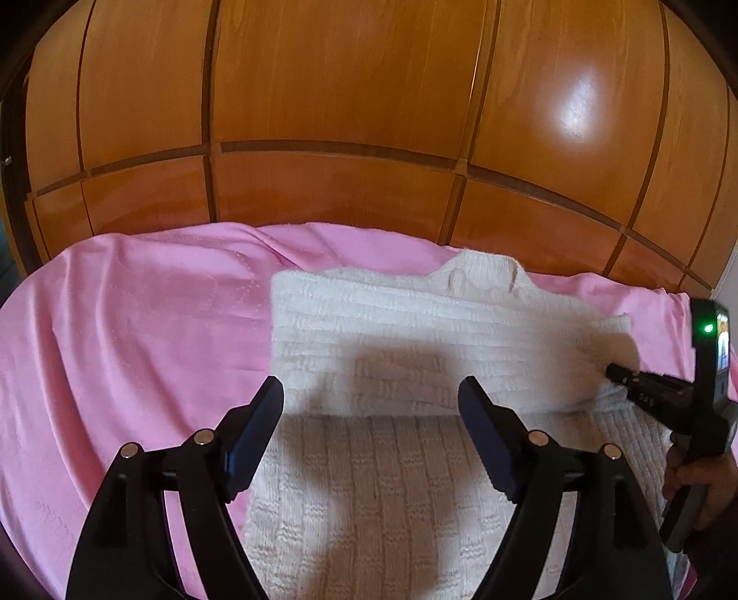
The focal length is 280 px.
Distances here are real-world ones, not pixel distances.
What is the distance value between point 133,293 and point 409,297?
311 mm

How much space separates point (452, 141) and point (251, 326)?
1.063 feet

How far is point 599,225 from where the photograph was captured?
0.345 m

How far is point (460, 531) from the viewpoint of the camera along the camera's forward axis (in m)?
0.128

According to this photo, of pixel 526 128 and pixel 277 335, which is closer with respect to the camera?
pixel 277 335

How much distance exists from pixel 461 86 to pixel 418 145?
10.3 cm

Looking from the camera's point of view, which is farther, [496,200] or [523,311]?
[496,200]

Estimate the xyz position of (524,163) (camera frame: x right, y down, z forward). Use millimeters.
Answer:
(220, -201, 310)

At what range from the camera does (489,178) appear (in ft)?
1.104

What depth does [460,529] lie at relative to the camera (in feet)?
0.425

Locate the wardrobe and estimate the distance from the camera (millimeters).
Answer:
[346,116], 296 millimeters

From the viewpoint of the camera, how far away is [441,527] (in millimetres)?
132

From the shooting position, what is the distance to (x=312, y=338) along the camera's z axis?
20.9cm

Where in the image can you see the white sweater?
[415, 351]

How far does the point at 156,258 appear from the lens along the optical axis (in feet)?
0.982

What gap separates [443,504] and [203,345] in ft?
0.756

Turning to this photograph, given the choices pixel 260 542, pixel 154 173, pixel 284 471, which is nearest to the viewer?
pixel 260 542

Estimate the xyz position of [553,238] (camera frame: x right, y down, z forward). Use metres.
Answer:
(0.306, -0.115, 0.379)

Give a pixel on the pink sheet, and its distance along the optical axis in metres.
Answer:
(139, 333), 0.216 metres

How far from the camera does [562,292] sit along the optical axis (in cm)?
37.5
